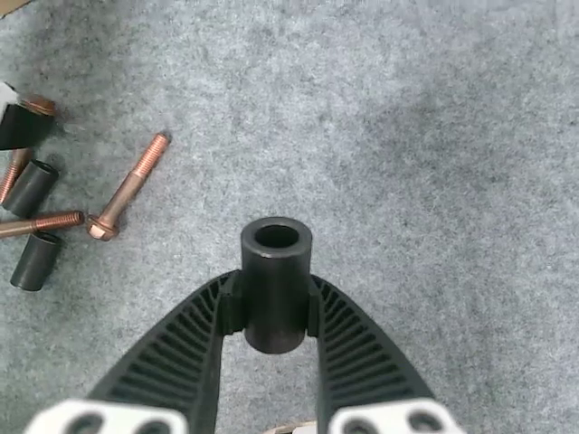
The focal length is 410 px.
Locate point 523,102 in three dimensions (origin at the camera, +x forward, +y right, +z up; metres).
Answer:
(0.243, 0.133, 0.068)

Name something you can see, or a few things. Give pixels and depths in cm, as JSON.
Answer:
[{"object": "black sleeve", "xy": [277, 271], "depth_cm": 11.1}]

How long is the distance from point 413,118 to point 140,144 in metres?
0.17

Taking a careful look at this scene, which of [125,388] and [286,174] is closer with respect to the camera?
[125,388]

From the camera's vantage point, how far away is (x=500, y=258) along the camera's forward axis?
0.792ft

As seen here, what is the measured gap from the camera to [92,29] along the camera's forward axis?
10.54 inches

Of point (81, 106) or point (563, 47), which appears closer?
point (563, 47)

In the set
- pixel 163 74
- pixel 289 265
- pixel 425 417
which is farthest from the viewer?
pixel 163 74

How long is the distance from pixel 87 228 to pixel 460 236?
225 millimetres

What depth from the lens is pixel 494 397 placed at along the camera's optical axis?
239 millimetres

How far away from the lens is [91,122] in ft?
0.87

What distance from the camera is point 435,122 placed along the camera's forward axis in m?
0.25

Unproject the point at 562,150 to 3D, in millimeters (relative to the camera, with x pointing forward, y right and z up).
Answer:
(240, 155, 39)

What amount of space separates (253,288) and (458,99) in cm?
19.2

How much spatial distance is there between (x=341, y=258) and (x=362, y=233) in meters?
0.02

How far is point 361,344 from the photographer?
0.10 m

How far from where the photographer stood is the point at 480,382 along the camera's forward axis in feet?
0.79

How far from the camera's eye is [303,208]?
9.93 inches
